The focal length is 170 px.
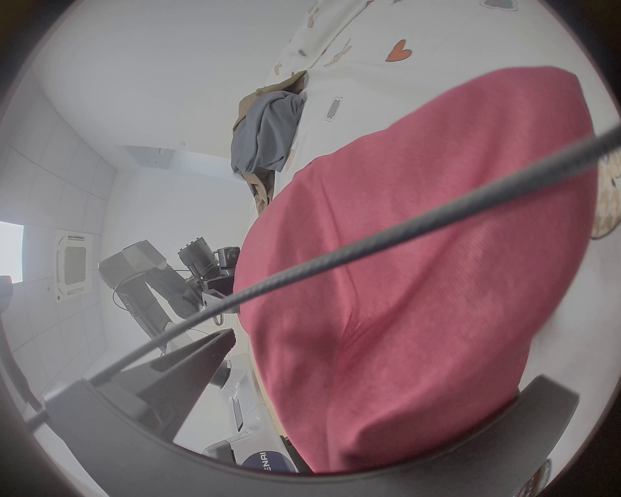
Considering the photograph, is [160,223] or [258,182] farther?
[160,223]

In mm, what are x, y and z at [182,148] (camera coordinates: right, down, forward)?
(-1499, -1197, 1503)

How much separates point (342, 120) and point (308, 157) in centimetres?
9.8

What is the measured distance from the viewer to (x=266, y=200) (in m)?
0.511

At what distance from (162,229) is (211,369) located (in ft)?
10.462

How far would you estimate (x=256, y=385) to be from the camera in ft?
1.068

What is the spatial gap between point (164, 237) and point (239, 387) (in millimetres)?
2897

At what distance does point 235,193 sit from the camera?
302.4 centimetres

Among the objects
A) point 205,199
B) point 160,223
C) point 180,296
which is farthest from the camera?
point 205,199

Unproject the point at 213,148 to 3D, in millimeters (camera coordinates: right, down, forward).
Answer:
(-1103, -1158, 1582)

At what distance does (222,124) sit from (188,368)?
1794mm

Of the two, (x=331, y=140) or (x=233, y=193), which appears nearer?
(x=331, y=140)

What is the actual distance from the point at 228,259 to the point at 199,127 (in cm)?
177.5

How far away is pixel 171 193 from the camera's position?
7.773 feet

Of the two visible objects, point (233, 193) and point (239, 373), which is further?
point (233, 193)

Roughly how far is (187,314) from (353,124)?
1.326ft

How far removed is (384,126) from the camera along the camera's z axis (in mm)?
123

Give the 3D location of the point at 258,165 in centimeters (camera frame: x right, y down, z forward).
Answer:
(-14.3, -23.7, 43.1)

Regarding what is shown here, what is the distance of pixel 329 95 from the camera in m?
0.226

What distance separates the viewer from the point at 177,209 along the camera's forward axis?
2390 millimetres

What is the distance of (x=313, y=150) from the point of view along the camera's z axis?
0.845 feet

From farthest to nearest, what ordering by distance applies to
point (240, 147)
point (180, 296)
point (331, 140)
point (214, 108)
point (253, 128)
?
1. point (214, 108)
2. point (240, 147)
3. point (253, 128)
4. point (180, 296)
5. point (331, 140)

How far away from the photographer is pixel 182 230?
7.794 ft
